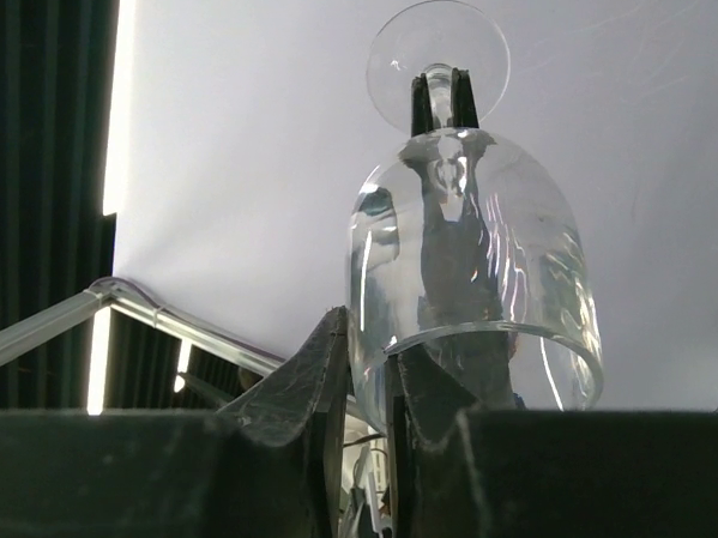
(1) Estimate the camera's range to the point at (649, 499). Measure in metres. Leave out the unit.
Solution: 0.03
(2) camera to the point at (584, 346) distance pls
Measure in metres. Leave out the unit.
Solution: 0.13
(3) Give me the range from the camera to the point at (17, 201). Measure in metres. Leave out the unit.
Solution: 1.99
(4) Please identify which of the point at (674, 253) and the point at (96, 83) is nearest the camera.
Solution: point at (674, 253)
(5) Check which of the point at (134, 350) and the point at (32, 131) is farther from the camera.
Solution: point at (134, 350)
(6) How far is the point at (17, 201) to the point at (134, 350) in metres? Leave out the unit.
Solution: 1.49
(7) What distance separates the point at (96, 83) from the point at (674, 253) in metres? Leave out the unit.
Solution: 2.19
